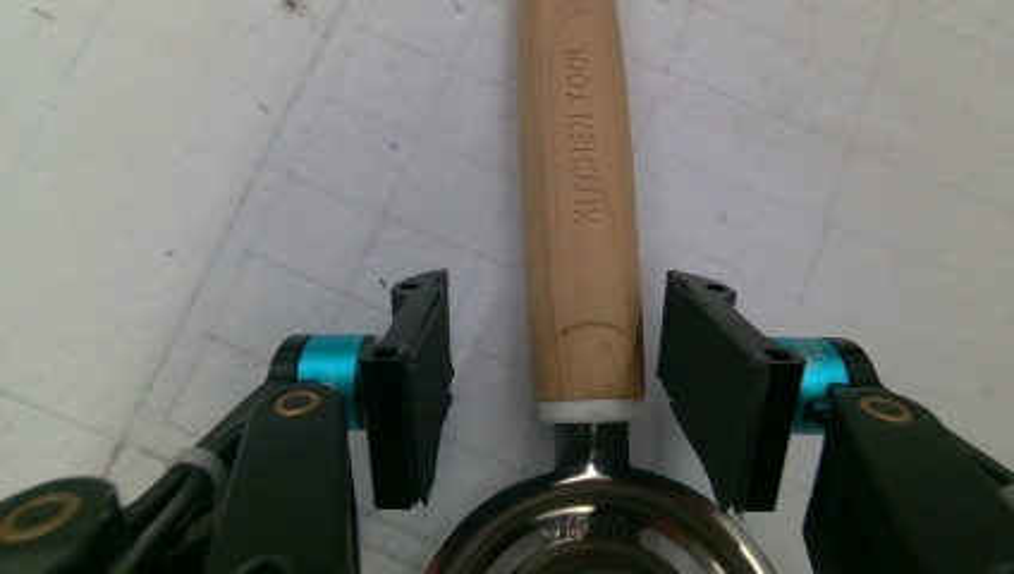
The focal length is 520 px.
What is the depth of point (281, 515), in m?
0.05
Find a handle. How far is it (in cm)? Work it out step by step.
Location: (582, 261)
Edges: (523, 213), (633, 207)
Size in the image = sqrt((633 - 523)**2 + (213 - 207)**2) = 110 px
True size ~ 2.2 cm
Depth = focal length * true size / size in the image = 520 * 2.2 / 110 = 10.4 cm
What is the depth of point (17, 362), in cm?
11.0
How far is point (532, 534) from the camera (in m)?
0.09
